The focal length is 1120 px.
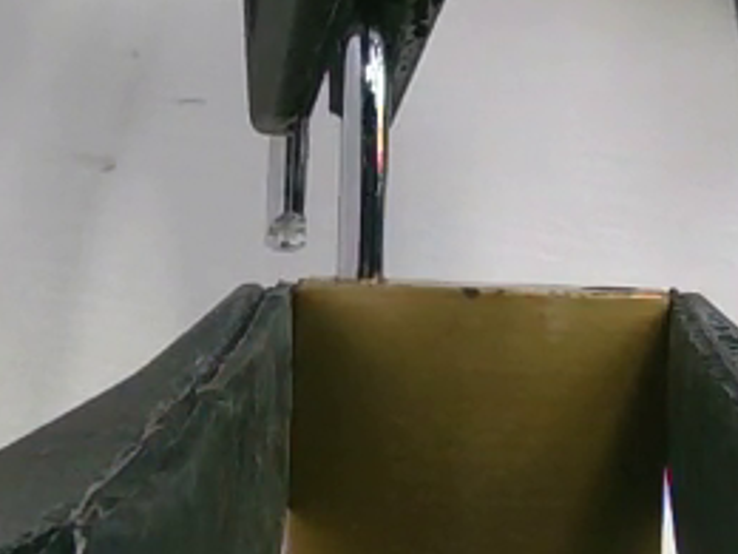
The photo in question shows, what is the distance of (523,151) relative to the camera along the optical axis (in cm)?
31.0

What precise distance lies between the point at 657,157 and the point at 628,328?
195 millimetres

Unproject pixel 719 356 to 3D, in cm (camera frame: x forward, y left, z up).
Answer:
(11.4, -3.7, -0.8)

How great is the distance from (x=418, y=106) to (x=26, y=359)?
124 mm

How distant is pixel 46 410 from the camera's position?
0.249 m

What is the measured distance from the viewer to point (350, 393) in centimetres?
14.2

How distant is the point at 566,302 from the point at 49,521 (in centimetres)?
7.7

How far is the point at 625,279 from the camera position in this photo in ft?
0.974

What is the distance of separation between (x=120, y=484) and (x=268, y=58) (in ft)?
0.274

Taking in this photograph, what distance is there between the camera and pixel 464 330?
0.138 metres

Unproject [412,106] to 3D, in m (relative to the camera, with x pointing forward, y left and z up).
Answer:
(0.310, -0.013, 0.048)

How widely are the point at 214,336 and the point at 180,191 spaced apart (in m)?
0.160

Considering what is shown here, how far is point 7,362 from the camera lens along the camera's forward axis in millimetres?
252

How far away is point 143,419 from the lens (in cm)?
10.1

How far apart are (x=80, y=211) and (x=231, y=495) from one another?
0.575 ft

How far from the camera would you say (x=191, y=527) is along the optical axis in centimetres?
9.8

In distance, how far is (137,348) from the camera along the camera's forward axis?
259 mm

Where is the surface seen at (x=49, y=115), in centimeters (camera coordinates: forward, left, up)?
(28.4, 7.9, 4.1)
